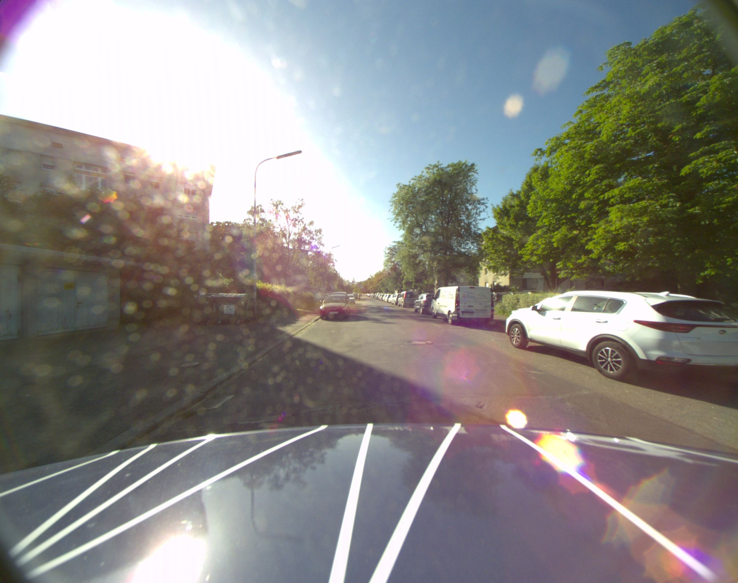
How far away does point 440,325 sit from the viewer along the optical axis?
13717mm

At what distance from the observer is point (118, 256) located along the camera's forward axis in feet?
34.8

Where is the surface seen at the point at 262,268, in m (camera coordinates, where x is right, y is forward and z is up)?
(-19.54, 46.79, 4.71)

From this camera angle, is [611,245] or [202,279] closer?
[611,245]

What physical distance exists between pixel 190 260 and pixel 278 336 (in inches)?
422

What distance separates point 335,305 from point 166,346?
352 inches

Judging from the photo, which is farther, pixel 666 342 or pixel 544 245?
pixel 544 245

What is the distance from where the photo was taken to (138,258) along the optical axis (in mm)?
11973

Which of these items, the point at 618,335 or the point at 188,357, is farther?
the point at 188,357

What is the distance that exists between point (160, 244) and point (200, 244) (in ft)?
64.2

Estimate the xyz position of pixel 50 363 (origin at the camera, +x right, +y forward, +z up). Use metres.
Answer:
(-7.43, 6.02, -1.61)

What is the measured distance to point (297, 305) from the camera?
25006mm

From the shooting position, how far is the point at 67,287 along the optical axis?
943 centimetres

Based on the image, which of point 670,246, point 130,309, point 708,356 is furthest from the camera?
point 130,309

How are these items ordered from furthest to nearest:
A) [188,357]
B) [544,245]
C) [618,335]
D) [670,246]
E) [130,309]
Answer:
[130,309], [544,245], [670,246], [188,357], [618,335]

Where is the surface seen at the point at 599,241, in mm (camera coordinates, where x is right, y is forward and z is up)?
(7146, 8085, 1649)

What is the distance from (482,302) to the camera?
39.8 ft

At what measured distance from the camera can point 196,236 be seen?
96.4 feet

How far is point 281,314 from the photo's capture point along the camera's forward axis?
17.9 m

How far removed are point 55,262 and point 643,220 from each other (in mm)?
18244

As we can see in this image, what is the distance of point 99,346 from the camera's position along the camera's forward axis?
310 inches

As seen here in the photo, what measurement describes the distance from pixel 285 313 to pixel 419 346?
44.0 ft

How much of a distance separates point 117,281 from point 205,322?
13.5 ft
